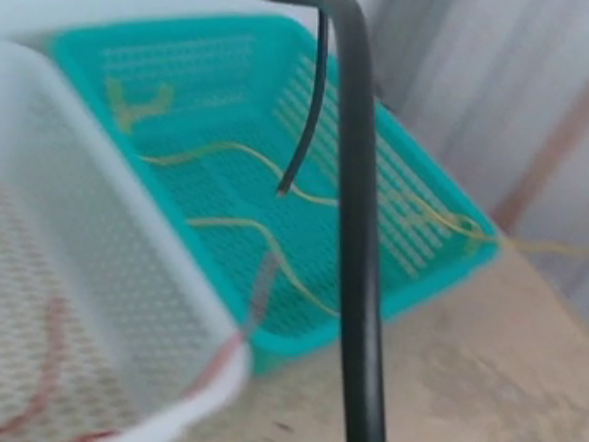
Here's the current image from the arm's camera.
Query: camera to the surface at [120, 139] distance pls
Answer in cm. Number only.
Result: 51.3
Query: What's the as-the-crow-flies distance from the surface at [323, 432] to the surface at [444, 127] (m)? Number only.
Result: 0.485
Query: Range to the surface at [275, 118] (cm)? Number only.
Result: 73.9
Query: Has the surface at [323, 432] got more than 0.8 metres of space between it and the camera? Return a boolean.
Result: false
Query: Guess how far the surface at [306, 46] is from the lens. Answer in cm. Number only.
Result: 69.2
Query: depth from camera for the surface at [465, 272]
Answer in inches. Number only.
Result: 20.9
